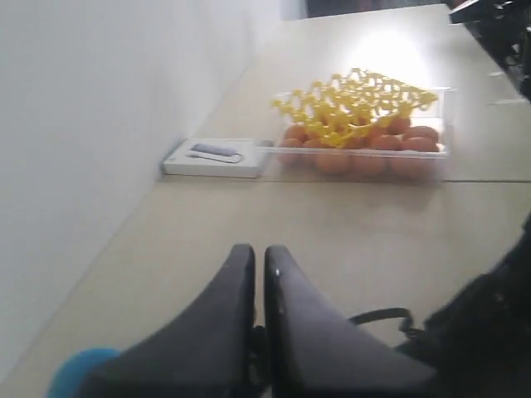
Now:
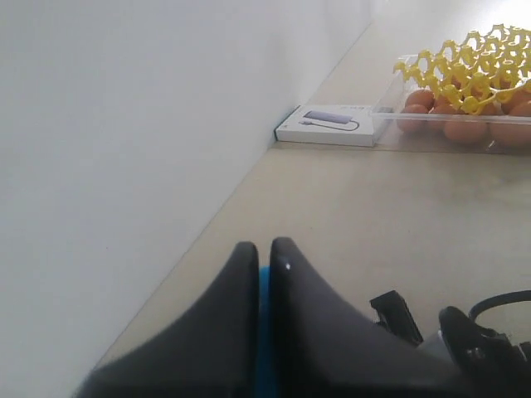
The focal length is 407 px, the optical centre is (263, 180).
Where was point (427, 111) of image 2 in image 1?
[301, 145]
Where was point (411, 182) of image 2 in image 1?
[290, 211]
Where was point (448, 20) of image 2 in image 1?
[320, 60]
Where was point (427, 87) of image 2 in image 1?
[300, 123]
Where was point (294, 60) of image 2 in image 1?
[179, 95]
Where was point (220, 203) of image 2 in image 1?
[102, 243]
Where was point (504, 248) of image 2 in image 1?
[367, 266]
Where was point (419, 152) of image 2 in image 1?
[297, 182]
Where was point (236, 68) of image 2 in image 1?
[115, 104]
